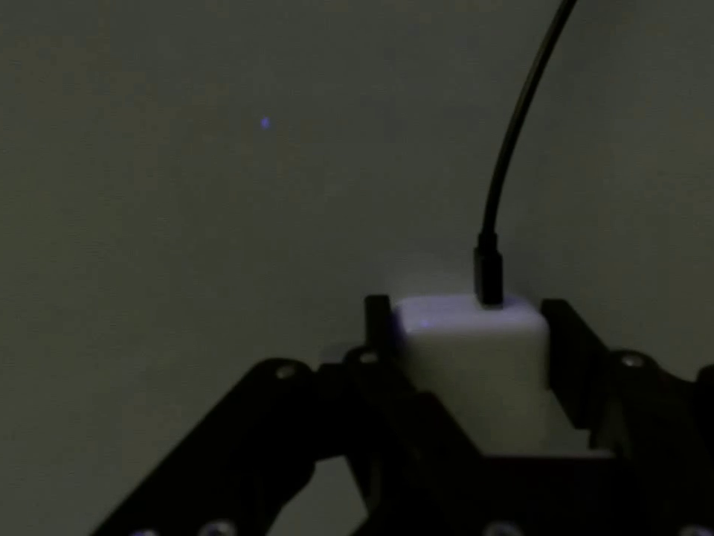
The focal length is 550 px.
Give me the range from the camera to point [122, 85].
I'd say 6.2 inches.
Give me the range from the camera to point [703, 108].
I'd say 6.4 inches.
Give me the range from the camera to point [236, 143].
I'd say 6.4 inches.
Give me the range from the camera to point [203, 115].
I'd say 6.3 inches.
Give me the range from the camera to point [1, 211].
I'd say 6.5 inches.
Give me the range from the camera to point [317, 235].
I'd say 6.7 inches.
